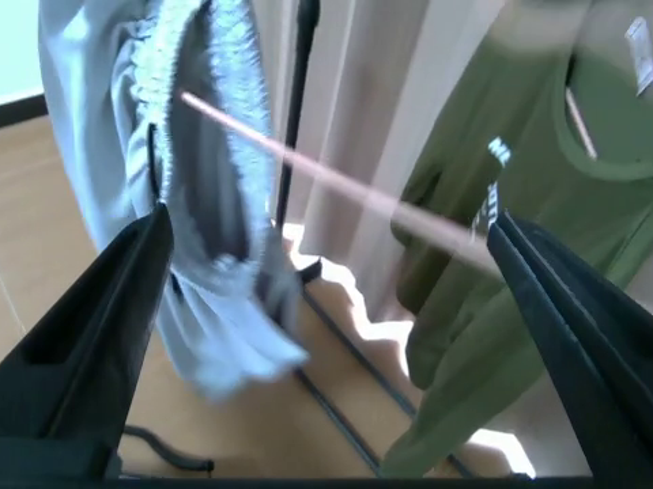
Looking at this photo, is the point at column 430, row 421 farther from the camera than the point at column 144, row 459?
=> No.
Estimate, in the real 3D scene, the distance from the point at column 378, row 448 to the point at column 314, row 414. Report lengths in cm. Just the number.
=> 17
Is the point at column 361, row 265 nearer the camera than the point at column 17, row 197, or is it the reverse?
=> point at column 361, row 265
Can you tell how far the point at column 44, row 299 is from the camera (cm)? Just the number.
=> 119
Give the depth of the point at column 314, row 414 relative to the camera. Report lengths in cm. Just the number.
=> 107
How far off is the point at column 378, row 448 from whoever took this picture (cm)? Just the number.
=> 103
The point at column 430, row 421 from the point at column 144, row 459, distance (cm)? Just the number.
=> 72
